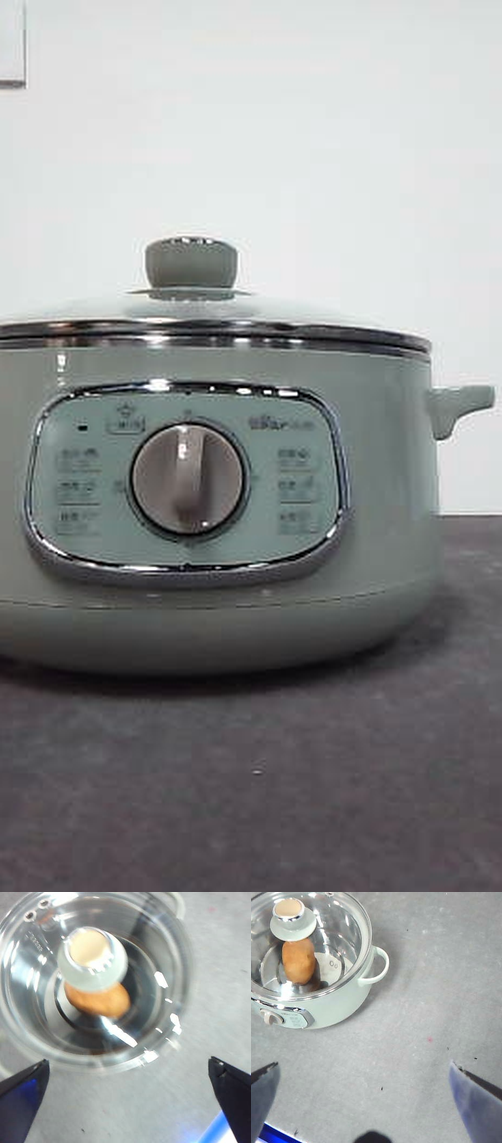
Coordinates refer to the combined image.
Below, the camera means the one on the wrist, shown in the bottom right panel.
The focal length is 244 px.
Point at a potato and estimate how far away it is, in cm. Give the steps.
Location: (298, 959)
Edges: (283, 964), (315, 959)
Apparent span = sqrt((315 - 283)^2 + (964 - 959)^2) = 32 px
True span: about 5.6 cm
Distance = focal length * true span / apparent span = 244 * 5.6 / 32 = 42.7 cm
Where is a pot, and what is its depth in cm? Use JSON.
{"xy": [308, 1003], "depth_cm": 37.1}
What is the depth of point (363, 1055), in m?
0.47
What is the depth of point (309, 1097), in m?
0.44
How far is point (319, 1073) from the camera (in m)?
0.46
